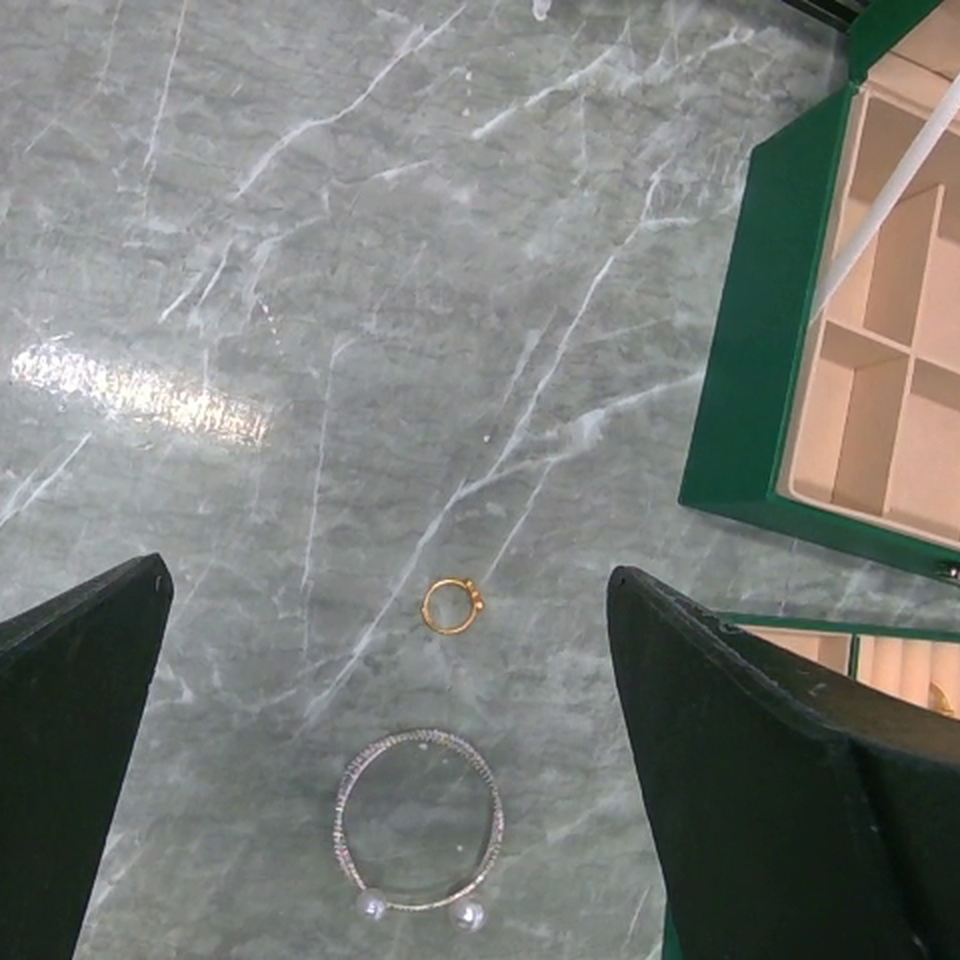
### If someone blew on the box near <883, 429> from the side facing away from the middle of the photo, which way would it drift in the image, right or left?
Left.

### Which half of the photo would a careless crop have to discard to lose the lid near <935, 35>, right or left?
Right.

